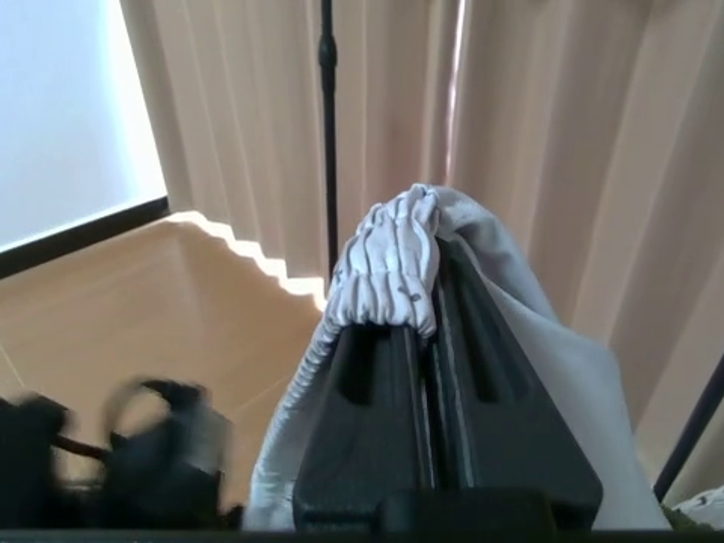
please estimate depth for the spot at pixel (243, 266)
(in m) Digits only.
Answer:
1.796
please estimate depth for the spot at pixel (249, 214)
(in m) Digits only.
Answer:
1.704
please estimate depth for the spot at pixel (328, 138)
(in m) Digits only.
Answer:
0.978
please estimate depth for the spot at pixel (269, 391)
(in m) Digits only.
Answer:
1.315
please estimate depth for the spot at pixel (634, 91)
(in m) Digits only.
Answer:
0.704
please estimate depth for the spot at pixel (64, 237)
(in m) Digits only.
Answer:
1.899
